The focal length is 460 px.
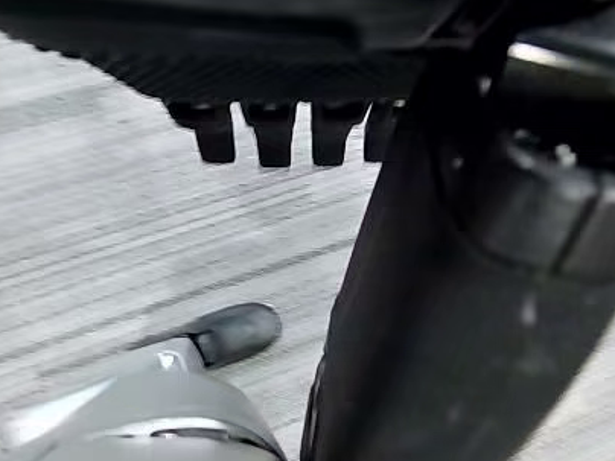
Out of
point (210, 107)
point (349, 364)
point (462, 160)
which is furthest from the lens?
point (210, 107)

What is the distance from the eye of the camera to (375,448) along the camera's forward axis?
0.071 meters

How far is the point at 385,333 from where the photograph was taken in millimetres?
62

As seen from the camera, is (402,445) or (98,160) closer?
(402,445)

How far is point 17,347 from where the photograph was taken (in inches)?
21.53

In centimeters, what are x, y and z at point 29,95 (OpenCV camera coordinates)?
(-34.8, -17.0, 57.9)

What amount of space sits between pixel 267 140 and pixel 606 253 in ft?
0.415

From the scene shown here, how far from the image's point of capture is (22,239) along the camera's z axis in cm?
56.1

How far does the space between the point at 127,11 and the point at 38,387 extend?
0.614 meters

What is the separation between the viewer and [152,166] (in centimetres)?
59.4

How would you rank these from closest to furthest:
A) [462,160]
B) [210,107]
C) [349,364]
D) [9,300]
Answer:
1. [462,160]
2. [349,364]
3. [210,107]
4. [9,300]

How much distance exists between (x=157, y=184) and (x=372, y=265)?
56.8 centimetres

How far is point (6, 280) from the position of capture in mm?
553

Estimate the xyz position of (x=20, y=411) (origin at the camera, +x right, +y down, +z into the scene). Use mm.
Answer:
(-332, 211, 539)

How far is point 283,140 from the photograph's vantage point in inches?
6.41

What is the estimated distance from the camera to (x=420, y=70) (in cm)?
6.6

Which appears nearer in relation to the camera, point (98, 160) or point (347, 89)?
point (347, 89)

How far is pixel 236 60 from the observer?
0.065 metres

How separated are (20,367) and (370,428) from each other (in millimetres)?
603

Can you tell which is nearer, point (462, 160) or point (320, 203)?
point (462, 160)

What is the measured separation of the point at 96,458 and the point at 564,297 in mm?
113

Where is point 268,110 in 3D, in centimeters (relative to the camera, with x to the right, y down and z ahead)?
(-1.1, -3.3, 12.7)
